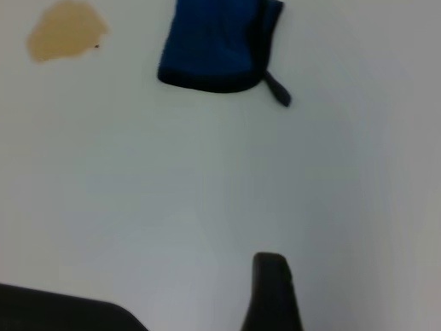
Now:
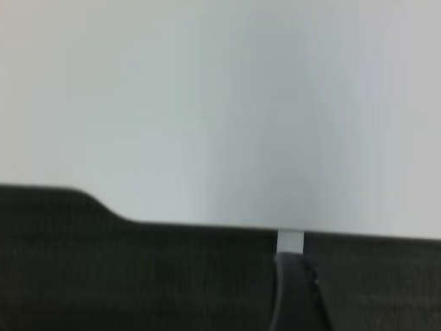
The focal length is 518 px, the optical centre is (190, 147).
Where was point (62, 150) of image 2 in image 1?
[103, 263]
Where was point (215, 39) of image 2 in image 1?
[263, 165]
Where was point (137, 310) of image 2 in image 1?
out of view
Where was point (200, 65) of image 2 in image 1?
[247, 189]
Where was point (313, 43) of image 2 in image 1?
[361, 178]
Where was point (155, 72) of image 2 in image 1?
[202, 193]
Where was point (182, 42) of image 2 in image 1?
[230, 165]
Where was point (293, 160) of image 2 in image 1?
[336, 298]
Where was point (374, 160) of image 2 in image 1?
[420, 307]
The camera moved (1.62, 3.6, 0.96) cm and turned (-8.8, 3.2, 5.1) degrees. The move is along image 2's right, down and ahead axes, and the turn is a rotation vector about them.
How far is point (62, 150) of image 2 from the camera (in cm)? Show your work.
Same point in image 1: (103, 263)
Lens distortion: small
With the camera's turn undone = (103, 263) rotated by (8.8, -3.2, -5.1) degrees = (82, 191)
Disparity in y = 191 - 150 = 41 px
Pixels from centre = 191 - 147 = 44 px
Depth = (focal length * move down - pixels from centre * move ahead) / disparity = (518 * 3.6 - 44 * 0.96) / 41 = (1864.8 - 42.24) / 41 = 1822.56 / 41 = 44.5 cm
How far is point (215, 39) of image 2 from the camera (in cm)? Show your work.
Same point in image 1: (263, 165)
Lens distortion: small
With the camera's turn undone = (263, 165) rotated by (8.8, -3.2, -5.1) degrees = (232, 80)
Disparity in y = 80 - 39 = 41 px
Pixels from centre = 80 - 147 = -67 px
Depth = (focal length * move down - pixels from centre * move ahead) / disparity = (518 * 3.6 - (-67) * 0.96) / 41 = (1864.8 - (-64.32)) / 41 = 1929.12 / 41 = 47.1 cm
